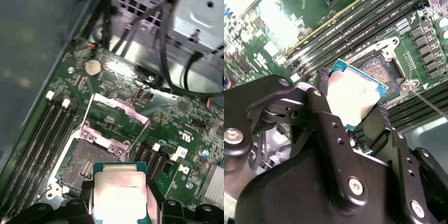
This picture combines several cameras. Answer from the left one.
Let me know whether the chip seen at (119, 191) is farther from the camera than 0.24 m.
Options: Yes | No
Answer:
No
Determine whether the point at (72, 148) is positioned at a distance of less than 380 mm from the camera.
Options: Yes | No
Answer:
Yes
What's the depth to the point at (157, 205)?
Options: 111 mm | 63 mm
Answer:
111 mm
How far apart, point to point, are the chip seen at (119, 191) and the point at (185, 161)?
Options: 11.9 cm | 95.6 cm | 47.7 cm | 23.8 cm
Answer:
11.9 cm
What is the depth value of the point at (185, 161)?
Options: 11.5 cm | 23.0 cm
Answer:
23.0 cm
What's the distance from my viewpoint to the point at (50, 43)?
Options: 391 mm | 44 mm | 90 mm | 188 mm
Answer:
188 mm
